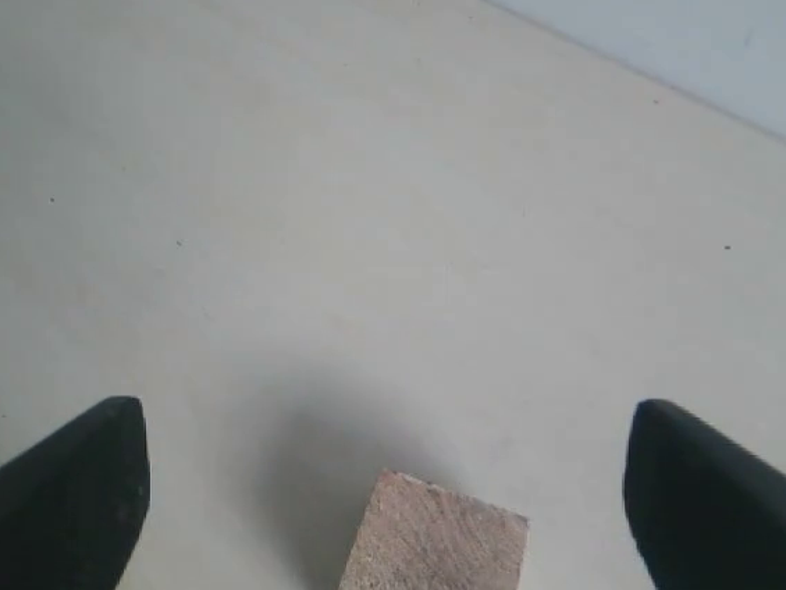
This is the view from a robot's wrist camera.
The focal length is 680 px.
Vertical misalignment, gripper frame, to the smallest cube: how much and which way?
down by 0.082 m
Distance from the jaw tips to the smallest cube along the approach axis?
around 0.061 m
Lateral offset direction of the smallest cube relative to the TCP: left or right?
right
